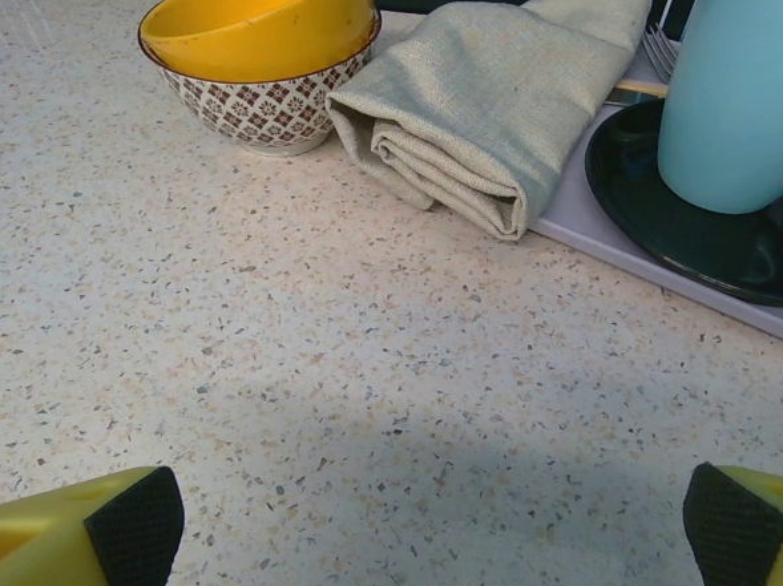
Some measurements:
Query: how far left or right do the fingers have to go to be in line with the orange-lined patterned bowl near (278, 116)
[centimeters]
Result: It comes to 7.0 centimeters to the left.
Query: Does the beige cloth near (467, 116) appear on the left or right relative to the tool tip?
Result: Pretty sure it's right.
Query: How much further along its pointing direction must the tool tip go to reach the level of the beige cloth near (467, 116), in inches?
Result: About 7.6 inches.
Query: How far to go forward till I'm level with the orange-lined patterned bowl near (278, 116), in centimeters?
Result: Looks like 18.3 centimeters.
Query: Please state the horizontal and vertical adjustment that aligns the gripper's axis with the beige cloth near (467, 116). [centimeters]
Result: It's 1.7 centimeters to the right and 4.1 centimeters up.
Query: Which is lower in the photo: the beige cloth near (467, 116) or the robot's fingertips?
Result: The robot's fingertips are lower in the photo.
